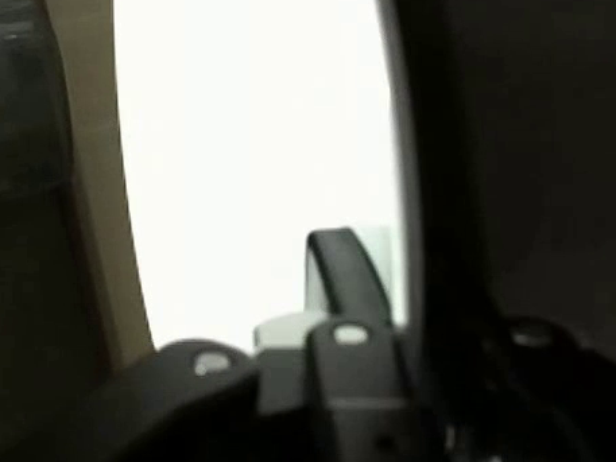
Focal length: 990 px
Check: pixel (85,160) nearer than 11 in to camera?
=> no
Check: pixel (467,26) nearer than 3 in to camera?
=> no
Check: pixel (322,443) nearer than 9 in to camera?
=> yes
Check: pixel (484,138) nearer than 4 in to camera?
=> no
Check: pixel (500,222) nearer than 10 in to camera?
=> yes
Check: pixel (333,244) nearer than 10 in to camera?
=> yes
